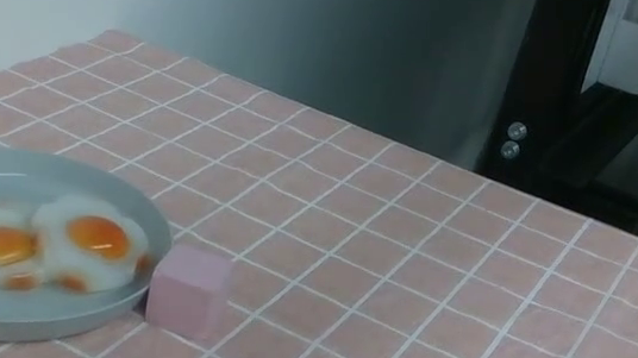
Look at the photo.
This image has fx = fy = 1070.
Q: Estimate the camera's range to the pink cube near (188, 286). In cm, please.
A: about 57.6 centimetres
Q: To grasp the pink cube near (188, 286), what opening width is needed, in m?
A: about 0.041 metres
